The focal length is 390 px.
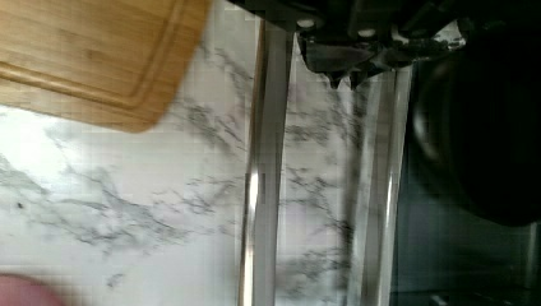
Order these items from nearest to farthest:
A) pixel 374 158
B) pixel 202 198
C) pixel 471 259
pixel 202 198, pixel 374 158, pixel 471 259

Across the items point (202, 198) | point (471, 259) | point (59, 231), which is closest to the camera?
point (59, 231)

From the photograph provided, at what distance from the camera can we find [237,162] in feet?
1.048

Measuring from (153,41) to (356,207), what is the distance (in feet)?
0.735

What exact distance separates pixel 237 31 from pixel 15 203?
0.655ft

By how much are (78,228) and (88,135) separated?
0.065 meters

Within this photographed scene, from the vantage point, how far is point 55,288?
0.884ft

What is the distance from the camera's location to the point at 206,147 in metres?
0.309

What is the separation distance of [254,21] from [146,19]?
8.9 cm

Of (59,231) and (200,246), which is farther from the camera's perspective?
(200,246)

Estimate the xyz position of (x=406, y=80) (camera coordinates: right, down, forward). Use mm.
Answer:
(106, -56, 322)

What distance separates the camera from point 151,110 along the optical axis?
27.5 centimetres

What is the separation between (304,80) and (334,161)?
7.7 cm

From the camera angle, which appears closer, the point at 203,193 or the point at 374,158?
the point at 203,193

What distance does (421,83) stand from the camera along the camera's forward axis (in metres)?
0.316

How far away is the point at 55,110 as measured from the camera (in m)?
0.250

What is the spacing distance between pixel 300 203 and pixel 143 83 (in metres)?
0.162

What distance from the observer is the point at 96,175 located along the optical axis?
278 mm

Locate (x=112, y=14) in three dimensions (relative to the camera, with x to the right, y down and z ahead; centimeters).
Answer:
(-10.8, -8.9, 26.2)

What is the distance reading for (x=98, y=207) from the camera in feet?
0.915

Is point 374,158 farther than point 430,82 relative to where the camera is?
Yes

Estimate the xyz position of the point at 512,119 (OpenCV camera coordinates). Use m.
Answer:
(0.197, -0.025, 0.330)

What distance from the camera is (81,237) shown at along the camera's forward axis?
0.275 metres
